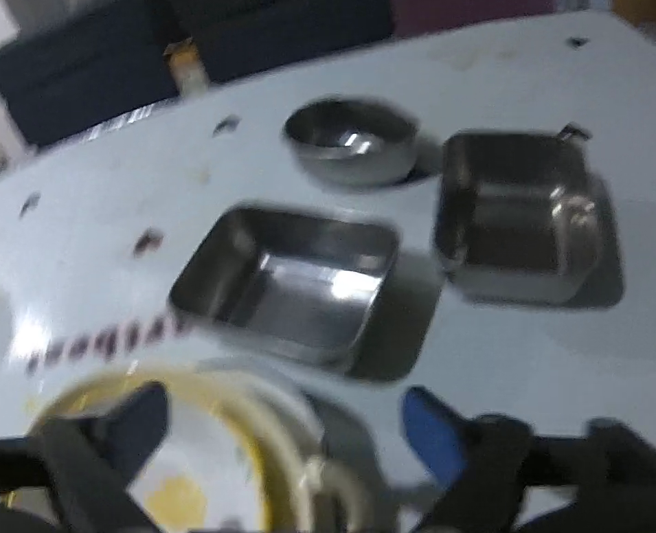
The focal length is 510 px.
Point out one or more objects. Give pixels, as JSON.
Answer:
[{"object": "round steel bowl", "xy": [352, 147]}]

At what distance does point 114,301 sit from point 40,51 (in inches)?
27.87

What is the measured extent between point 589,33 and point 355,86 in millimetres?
327

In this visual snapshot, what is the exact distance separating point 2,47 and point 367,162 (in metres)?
0.87

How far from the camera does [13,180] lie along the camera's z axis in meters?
0.64

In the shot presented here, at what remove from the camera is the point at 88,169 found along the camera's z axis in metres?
0.59

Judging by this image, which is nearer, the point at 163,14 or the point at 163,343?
the point at 163,343

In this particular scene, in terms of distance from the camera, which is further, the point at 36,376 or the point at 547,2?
the point at 547,2

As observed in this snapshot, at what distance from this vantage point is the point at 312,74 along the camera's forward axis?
0.61 m

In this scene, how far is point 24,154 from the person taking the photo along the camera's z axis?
6.797ft

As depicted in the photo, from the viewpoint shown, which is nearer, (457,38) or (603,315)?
(603,315)

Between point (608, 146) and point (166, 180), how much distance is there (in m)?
0.46

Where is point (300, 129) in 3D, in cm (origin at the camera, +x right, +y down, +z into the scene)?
(-2.5, -12.9, 46.8)

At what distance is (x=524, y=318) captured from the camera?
0.34 meters

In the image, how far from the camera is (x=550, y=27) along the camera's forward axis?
58.3cm

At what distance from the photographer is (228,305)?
399 millimetres

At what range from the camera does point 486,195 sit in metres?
0.41

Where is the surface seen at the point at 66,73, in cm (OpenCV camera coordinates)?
(-51.7, -39.4, 87.7)
